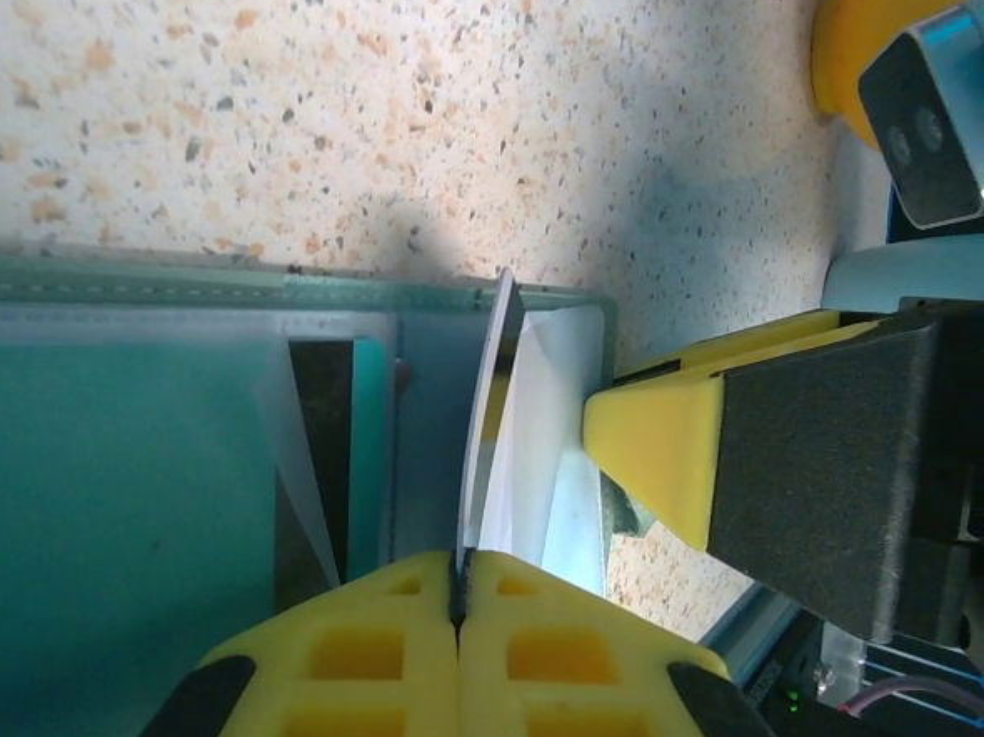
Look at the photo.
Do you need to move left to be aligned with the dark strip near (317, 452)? Yes
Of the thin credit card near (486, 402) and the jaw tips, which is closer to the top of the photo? The thin credit card near (486, 402) is closer to the top edge than the jaw tips.
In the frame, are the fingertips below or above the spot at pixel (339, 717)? In the frame, the fingertips are above the spot at pixel (339, 717).
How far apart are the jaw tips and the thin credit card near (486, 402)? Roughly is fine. 3cm, roughly.
